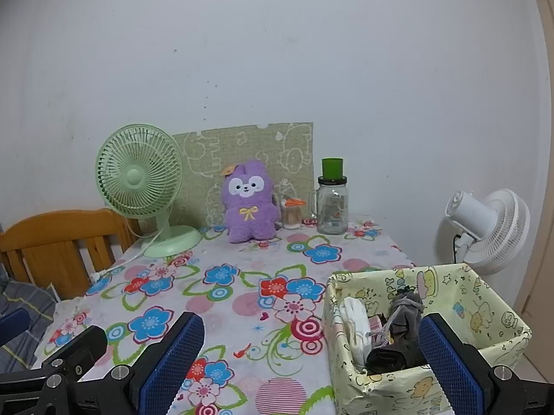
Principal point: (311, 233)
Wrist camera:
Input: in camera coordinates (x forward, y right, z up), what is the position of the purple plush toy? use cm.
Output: (65.4, -15.6, 13.0)
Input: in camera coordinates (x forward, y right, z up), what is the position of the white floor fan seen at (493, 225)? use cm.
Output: (67.7, 55.1, 4.4)
